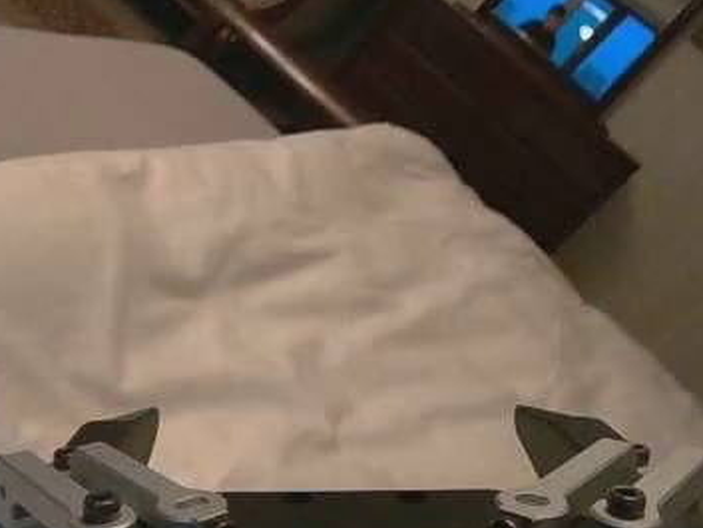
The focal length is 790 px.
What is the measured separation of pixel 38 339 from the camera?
413mm

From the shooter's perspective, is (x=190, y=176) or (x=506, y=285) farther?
(x=506, y=285)

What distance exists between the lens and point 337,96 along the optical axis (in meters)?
1.762

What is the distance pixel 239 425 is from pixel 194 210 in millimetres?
213

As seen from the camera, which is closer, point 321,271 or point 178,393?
point 178,393

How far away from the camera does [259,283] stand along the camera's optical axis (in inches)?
27.02

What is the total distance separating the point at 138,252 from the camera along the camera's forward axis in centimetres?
54.1

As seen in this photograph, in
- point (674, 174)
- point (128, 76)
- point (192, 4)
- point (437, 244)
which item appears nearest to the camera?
point (437, 244)

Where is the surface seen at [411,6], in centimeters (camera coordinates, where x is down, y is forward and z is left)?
(-100.6, 307.0, -23.1)

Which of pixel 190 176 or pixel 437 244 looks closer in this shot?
pixel 190 176

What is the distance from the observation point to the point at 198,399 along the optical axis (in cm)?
50.2

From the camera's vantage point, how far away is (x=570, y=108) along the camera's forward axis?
9.835 feet

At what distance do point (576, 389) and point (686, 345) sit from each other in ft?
9.037

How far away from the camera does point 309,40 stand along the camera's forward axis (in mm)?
3257

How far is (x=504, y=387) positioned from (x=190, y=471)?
504 millimetres

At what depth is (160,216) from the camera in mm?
604

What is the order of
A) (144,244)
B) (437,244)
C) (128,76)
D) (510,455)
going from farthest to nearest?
1. (128,76)
2. (437,244)
3. (510,455)
4. (144,244)

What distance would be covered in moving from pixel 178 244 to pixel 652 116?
3.178m

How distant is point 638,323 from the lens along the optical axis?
3565 mm

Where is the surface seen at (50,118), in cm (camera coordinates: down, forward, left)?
(-19.7, 103.4, 40.7)

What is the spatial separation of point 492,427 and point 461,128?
8.048ft

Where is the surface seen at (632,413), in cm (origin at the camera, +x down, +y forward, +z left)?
(21.5, 116.9, -40.4)

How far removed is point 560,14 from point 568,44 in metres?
0.130
